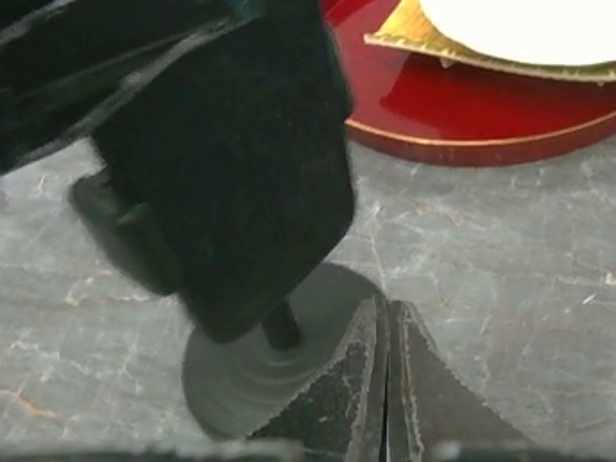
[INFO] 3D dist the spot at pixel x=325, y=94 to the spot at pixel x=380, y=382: 13.5 cm
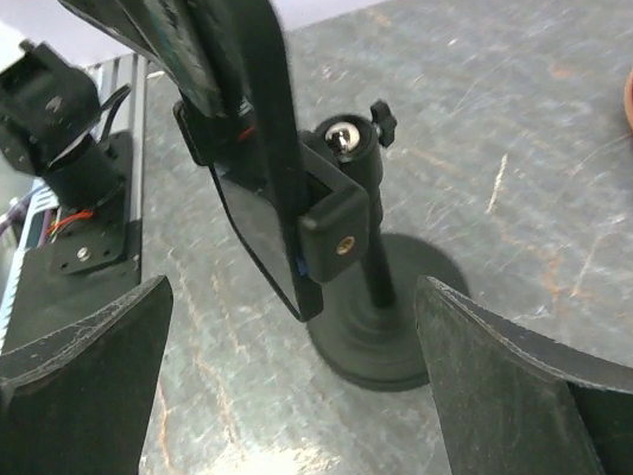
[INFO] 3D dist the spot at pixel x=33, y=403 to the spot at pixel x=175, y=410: 26.5 cm
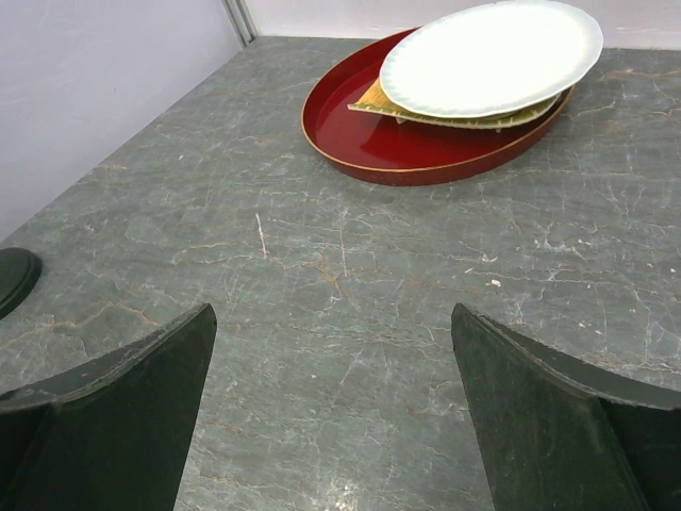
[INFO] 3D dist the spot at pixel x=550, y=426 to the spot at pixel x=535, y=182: 33.6 cm
